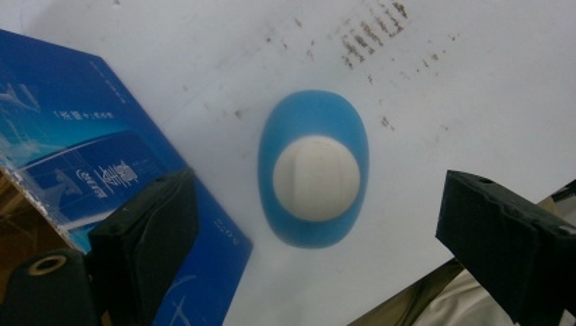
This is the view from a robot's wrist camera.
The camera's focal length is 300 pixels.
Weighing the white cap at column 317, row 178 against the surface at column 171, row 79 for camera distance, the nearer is the white cap at column 317, row 178.
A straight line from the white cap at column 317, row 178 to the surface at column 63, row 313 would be 3.0 in long.
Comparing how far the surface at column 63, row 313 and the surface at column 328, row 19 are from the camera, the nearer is the surface at column 63, row 313.
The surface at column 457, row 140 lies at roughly 11.5 in from the camera.
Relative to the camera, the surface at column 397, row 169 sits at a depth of 11.8 in.
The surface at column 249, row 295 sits 13.0 in from the camera.
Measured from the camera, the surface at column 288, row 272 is 12.7 in away.
